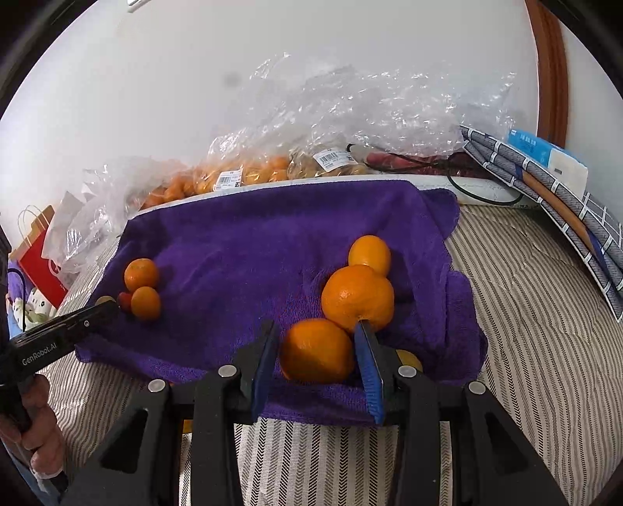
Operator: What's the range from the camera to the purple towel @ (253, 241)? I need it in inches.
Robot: About 9.4 inches.
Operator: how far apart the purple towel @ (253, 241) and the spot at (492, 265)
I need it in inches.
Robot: The distance is about 9.2 inches.
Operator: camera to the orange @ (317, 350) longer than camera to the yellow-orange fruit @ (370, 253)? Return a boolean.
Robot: false
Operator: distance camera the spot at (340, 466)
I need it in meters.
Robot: 0.094 meters from the camera.
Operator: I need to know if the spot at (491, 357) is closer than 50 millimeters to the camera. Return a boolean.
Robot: false
